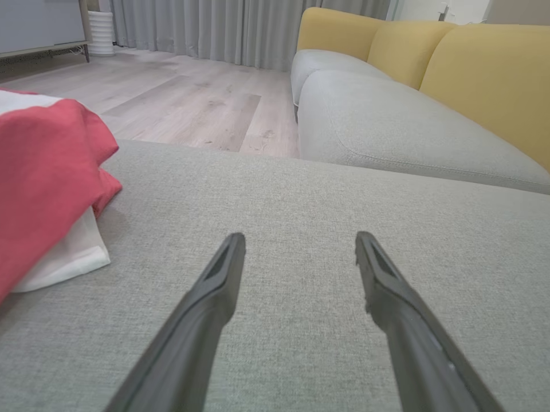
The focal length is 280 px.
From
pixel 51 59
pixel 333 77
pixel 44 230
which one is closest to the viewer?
pixel 44 230

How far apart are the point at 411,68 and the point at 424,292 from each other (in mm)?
1700

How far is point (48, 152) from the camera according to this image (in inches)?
6.75

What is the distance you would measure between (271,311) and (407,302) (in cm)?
11.5

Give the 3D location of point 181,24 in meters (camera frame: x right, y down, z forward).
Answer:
(-1.024, -2.021, 3.248)

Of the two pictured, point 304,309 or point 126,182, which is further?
point 126,182

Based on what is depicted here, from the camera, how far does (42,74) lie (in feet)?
6.54

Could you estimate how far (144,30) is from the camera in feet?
10.81

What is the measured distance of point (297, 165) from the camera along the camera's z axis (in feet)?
1.21

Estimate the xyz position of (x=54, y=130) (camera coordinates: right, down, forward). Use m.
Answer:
(-0.129, -0.045, 0.174)

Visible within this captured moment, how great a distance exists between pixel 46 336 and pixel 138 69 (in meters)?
2.79

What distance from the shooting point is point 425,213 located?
0.28 meters

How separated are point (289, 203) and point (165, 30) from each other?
3.81m

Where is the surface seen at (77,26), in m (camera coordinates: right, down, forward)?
(-1.496, -1.367, 2.240)

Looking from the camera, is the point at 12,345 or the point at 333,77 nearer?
the point at 12,345

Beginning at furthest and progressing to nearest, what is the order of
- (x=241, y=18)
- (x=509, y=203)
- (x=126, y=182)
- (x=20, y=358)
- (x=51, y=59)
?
1. (x=241, y=18)
2. (x=51, y=59)
3. (x=509, y=203)
4. (x=126, y=182)
5. (x=20, y=358)

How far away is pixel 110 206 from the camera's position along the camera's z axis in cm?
24.9

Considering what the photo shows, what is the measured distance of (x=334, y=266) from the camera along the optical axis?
0.21 meters

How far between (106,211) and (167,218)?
0.05 meters

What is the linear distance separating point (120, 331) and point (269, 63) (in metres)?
3.67

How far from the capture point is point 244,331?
0.16 metres

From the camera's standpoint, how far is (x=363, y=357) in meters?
0.15
